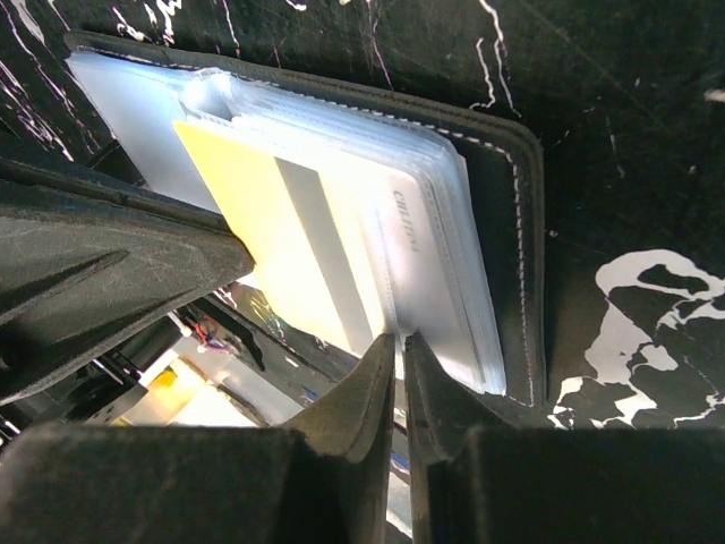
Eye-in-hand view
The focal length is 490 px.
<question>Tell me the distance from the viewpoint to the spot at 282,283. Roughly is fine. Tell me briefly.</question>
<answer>160 millimetres, roughly.</answer>
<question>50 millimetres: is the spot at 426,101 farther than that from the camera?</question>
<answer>Yes.</answer>
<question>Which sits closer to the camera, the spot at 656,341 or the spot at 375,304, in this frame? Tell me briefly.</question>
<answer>It's the spot at 656,341.</answer>
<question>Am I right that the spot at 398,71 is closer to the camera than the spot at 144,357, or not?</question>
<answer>Yes.</answer>
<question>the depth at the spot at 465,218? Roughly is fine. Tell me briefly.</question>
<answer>I'd estimate 89 millimetres.</answer>
